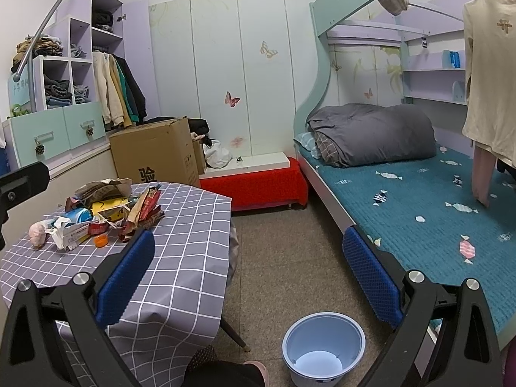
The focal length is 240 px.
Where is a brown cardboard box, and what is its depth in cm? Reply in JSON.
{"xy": [198, 148], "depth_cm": 170.6}
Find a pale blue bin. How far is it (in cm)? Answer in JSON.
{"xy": [322, 345], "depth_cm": 64.4}
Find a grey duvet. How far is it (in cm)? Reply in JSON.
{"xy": [354, 134], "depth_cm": 133.2}
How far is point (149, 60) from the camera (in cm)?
169.9
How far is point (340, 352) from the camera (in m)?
0.592
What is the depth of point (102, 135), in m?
1.311
